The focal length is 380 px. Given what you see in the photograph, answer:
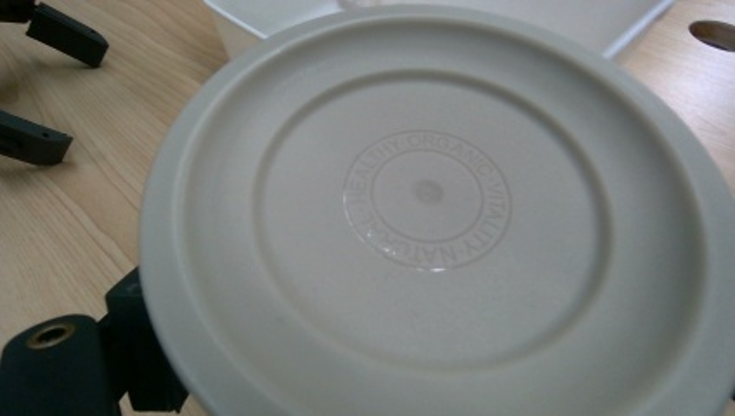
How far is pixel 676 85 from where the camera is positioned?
26.3 cm

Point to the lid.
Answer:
[425, 215]

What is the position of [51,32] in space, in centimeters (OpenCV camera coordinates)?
(-20.6, -11.5, 24.5)

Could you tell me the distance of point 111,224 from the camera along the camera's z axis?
0.625ft

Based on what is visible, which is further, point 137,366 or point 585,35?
point 585,35

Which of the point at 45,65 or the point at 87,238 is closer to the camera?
the point at 87,238

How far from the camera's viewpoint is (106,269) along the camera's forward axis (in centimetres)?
17.6

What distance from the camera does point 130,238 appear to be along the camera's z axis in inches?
7.32

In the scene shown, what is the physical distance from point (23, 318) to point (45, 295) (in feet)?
0.036

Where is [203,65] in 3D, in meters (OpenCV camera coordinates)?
(-0.119, -0.104, 0.272)

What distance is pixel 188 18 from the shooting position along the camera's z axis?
1.020 ft

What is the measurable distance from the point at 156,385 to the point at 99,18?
0.364 meters

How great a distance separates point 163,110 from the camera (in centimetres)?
24.3

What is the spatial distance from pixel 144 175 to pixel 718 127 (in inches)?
13.81

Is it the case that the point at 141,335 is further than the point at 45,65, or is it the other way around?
the point at 45,65

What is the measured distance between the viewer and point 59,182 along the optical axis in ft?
0.676

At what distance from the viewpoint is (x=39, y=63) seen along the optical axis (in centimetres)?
27.2

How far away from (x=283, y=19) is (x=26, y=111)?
0.180 meters
